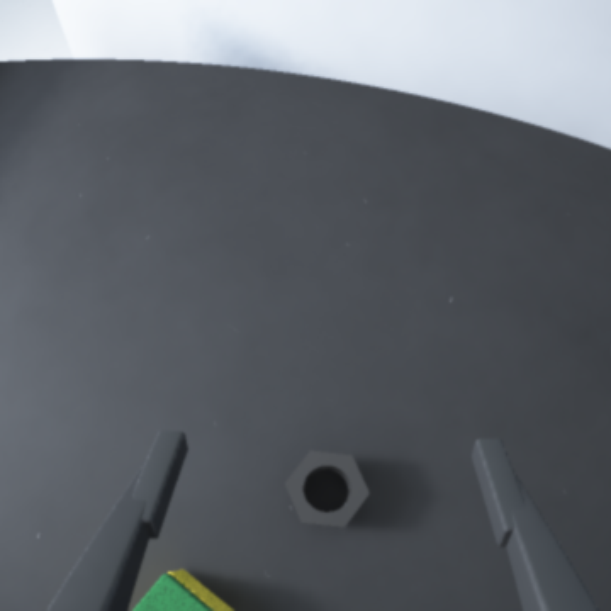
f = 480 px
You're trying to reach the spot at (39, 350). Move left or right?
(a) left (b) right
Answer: a
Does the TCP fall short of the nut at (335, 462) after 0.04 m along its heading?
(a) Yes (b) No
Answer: a
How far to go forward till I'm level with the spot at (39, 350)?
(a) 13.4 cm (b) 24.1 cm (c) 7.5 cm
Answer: a
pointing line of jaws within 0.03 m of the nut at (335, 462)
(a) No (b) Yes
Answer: a
